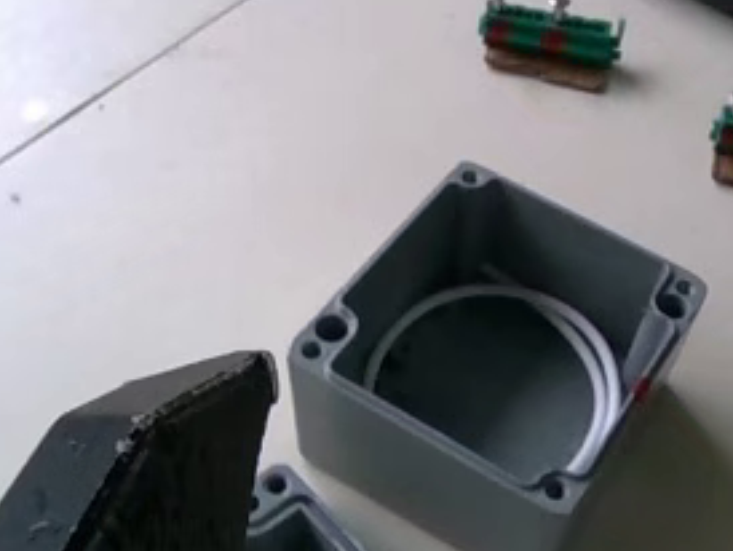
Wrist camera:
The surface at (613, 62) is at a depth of 36.5 cm.
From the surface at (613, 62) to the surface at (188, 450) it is 31.3 cm.
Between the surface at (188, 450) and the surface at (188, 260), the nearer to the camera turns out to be the surface at (188, 450).
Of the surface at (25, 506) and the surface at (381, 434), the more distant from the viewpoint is the surface at (381, 434).
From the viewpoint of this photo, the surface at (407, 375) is 27.7 cm away.
